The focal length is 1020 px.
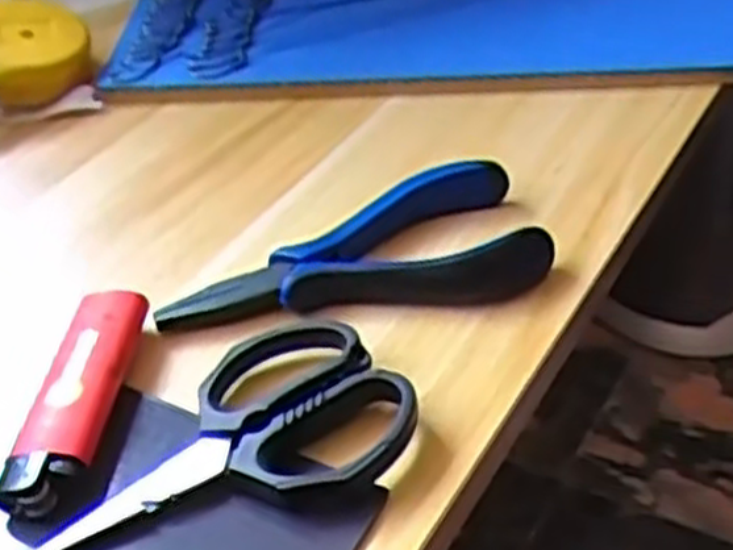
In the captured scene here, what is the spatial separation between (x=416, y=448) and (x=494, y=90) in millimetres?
188

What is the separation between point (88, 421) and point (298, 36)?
0.752ft

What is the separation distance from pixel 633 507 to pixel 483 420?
3.561 feet

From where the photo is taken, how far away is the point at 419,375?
0.959 ft

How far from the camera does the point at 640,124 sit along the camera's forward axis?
39.3 cm

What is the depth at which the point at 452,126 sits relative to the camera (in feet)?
1.30

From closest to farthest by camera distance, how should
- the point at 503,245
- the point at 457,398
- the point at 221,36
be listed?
the point at 457,398 < the point at 503,245 < the point at 221,36

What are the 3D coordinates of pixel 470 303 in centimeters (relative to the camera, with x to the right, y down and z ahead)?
(3.2, 0.9, 31.5)

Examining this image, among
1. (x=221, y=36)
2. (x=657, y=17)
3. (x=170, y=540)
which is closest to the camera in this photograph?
(x=170, y=540)

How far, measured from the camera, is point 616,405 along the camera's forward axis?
139.7 centimetres

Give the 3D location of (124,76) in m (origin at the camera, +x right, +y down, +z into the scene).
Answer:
(-0.102, -0.084, 0.432)

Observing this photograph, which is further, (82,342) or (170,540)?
(82,342)

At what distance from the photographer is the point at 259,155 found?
1.290 ft

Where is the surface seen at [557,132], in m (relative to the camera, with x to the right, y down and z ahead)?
(0.072, -0.054, 0.382)

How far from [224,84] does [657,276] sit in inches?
41.38

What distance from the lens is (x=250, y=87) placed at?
0.42 meters

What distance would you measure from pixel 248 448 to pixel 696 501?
1.13 metres

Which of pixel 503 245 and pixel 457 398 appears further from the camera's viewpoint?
pixel 503 245

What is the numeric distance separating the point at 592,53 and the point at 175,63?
23.9 centimetres

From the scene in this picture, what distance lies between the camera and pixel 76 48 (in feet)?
1.42

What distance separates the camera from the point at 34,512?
25.7cm

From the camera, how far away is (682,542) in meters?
1.23

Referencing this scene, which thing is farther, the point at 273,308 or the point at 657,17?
the point at 657,17
